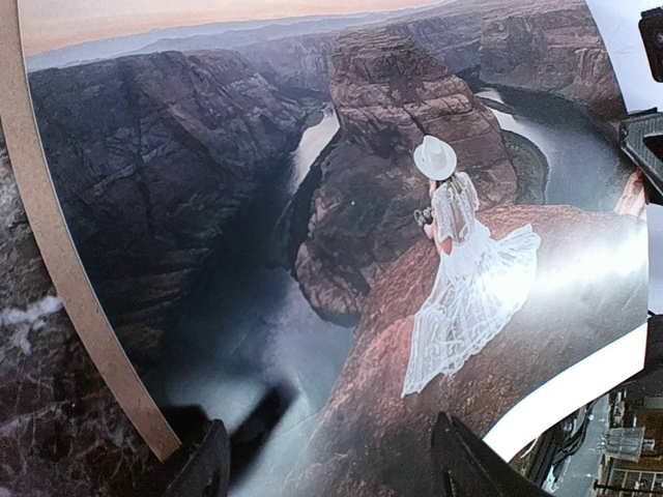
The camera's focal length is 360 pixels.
### Roughly how far is the spot at pixel column 103, row 50 from the spot at pixel column 73, row 158 in the actual scene? In centimeters, please. Answer in JSON.
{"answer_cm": 3.8}

### Roughly how far is the spot at pixel column 196, row 389 from the spot at pixel column 150, row 416 in the actual scene? In centimeters, please. Answer in JSON.
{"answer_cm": 1.7}

### Roughly how far is the spot at pixel column 201, row 240 from the spot at pixel column 83, row 319 in the actual scene? In centimeters, please. Answer in JSON.
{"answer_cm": 4.2}

### Tell me the distance from the viewpoint to the spot at pixel column 150, row 416. In centimeters, please. Answer in JSON.
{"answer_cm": 8.8}

### Give me the range from the camera to the spot at pixel column 185, row 173. In centimeters, please. Answer in JSON.
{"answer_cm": 10.2}

### Need the farther of the spot at pixel column 83, row 319 and the spot at pixel column 201, row 240 from the camera. Answer in JSON.
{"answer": "spot at pixel column 201, row 240"}

### Quick one: depth of the spot at pixel column 103, row 50? In centimeters, please. Answer in JSON.
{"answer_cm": 8.6}

### How far away from the viewer does the spot at pixel column 196, row 389 sit? In centimeters, please. Answer in JSON.
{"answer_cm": 9.6}

